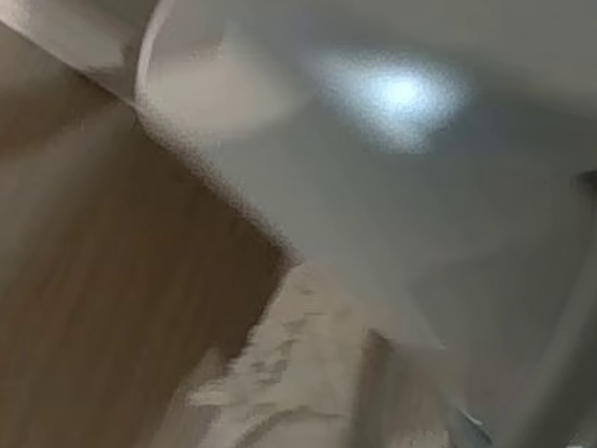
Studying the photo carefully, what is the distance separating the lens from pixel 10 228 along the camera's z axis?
0.140 meters

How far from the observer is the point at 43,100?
0.484 ft

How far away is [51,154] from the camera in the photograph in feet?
0.479

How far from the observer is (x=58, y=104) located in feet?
0.486

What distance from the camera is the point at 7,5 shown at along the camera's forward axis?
0.472 feet
